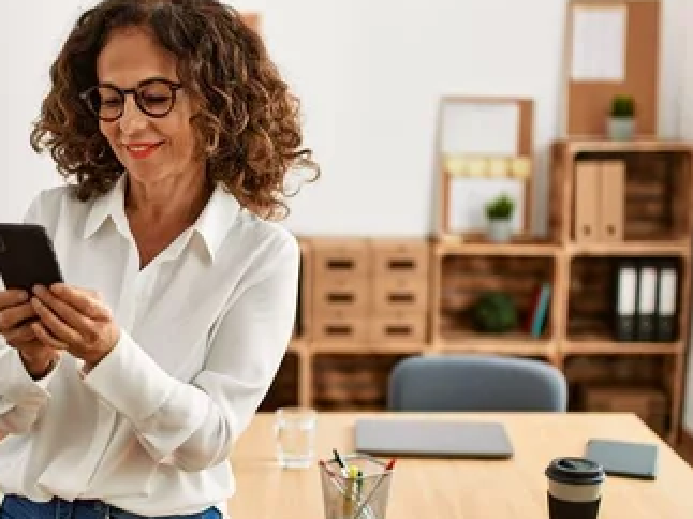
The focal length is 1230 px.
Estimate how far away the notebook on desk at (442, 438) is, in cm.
252.8
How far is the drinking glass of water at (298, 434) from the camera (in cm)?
242.2
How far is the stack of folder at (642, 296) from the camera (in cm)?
491.0
